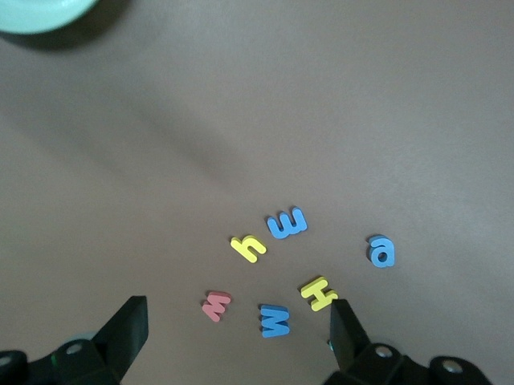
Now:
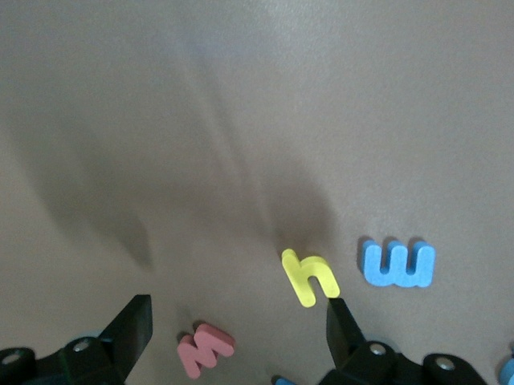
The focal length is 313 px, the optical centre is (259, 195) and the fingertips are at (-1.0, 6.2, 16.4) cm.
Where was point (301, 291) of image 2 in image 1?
[246, 255]
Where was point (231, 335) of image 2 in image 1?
[227, 292]
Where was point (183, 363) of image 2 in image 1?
[208, 315]
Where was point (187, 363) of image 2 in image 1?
[210, 314]
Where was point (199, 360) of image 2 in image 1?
[215, 310]
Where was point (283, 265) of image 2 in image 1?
[232, 246]
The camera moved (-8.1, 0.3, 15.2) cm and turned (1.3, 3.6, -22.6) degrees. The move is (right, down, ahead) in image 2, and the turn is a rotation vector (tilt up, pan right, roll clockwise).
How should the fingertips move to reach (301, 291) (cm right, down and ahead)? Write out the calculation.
Match in image 1: (246, 255)
Lens distortion: small
Corrected for the turn = (246, 255) rotated by (-1.3, -3.6, 22.6) degrees = (203, 249)
Shift in x = 203 - 301 = -98 px
Pixels from centre = 203 - 259 = -56 px
Depth = (focal length * move right - pixels from centre * move ahead) / shift = (313 * (-8.1) - (-56) * 15.2) / (-98) = (-2535.3 - (-851.2)) / (-98) = -1684.1 / (-98) = 17.2 cm
Right of the camera = (x - centre x) * depth / focal length = (301 - 259) * 17.2 / 313 = 2.3 cm
Down from the camera = (y - centre y) * depth / focal length = (291 - 195) * 17.2 / 313 = 5.3 cm
Offset = (right, down, depth) - fingertips = (2.3, 5.3, 17.2) - (-1.0, 6.2, 16.4) = (3.3, -0.9, 0.8) cm
Between the fingers? maybe
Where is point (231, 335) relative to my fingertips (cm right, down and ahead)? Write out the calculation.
Match in image 1: (227, 292)
Lens distortion: small
Corrected for the turn = (227, 292) rotated by (-1.3, -3.6, 22.6) degrees = (170, 277)
Shift in x = 170 - 231 = -61 px
Pixels from centre = 170 - 259 = -89 px
Depth = (focal length * move right - pixels from centre * move ahead) / shift = (313 * (-8.1) - (-89) * 15.2) / (-61) = (-2535.3 - (-1352.8)) / (-61) = -1182.5 / (-61) = 19.4 cm
Right of the camera = (x - centre x) * depth / focal length = (231 - 259) * 19.4 / 313 = -1.7 cm
Down from the camera = (y - centre y) * depth / focal length = (335 - 195) * 19.4 / 313 = 8.7 cm
Offset = (right, down, depth) - fingertips = (-1.7, 8.7, 19.4) - (-1.0, 6.2, 16.4) = (-0.7, 2.5, 3.0) cm
Between the fingers? no
